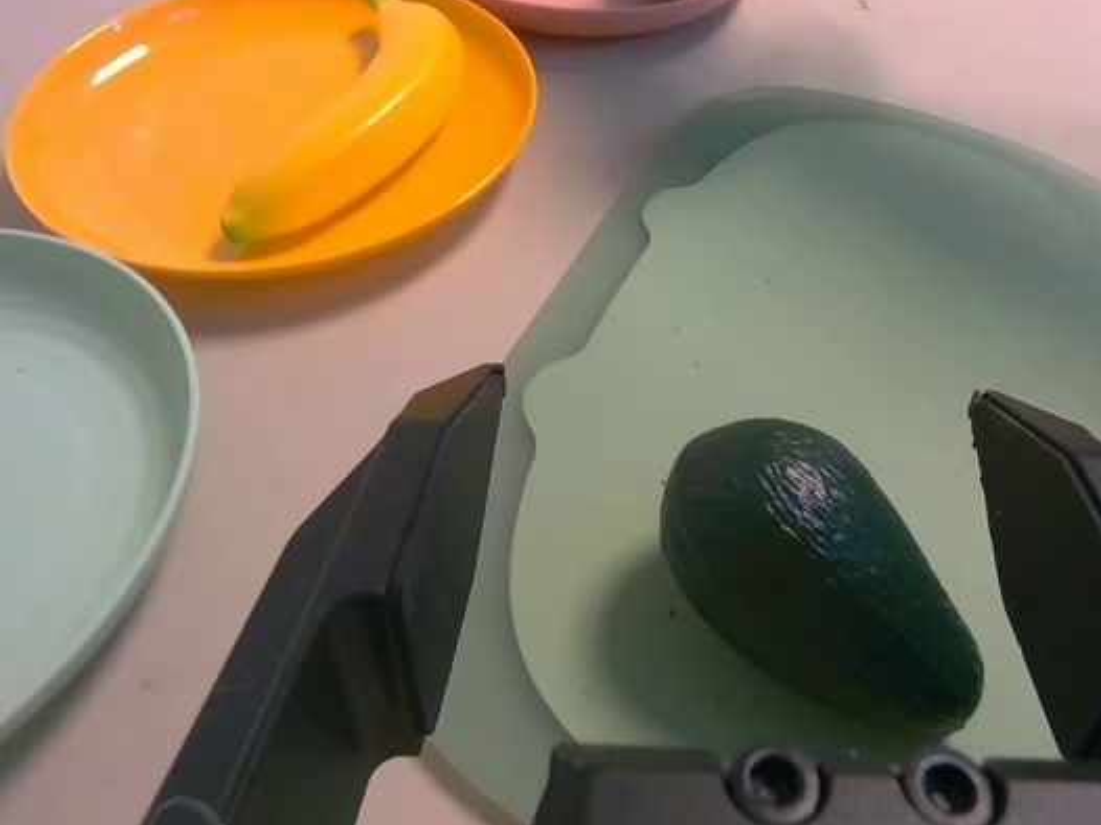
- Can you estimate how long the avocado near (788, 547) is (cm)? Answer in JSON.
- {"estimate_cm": 7.5}
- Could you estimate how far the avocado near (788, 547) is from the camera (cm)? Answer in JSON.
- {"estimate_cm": 16.8}
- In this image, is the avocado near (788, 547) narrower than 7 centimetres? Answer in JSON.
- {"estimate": true}
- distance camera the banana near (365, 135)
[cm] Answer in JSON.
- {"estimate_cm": 29.9}
